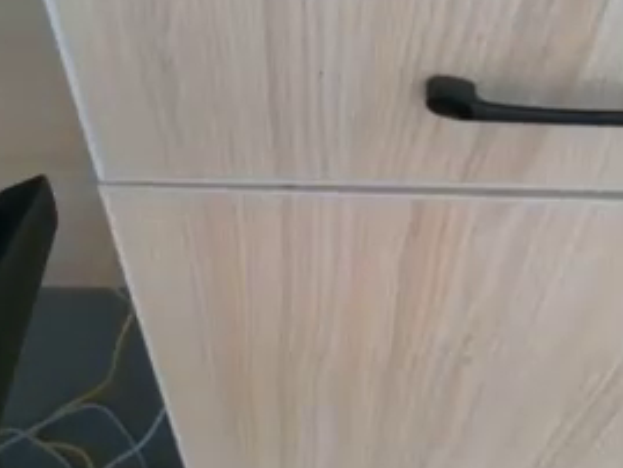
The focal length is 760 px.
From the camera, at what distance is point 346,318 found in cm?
49.2

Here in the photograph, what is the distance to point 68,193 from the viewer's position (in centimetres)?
119.3

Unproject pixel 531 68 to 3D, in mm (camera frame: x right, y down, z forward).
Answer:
(94, -71, 329)

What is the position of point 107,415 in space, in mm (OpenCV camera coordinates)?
(-331, 297, 1238)

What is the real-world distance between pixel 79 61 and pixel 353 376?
31.8 centimetres

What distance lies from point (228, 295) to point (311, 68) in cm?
18.5

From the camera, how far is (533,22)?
309 mm

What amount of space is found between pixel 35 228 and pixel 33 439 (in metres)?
1.218

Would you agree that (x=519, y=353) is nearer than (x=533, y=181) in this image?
No

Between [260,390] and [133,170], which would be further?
[260,390]

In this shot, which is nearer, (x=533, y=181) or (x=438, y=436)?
(x=533, y=181)

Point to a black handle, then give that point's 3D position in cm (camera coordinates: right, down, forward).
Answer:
(575, 117), at (11.5, -5.1, 33.4)

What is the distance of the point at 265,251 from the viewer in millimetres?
433

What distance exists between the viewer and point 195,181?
15.16 inches

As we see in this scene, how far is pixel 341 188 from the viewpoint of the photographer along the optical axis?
39.1 centimetres

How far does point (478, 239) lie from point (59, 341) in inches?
41.56

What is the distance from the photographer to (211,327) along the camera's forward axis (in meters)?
0.500

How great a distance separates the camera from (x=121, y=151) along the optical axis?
0.368m
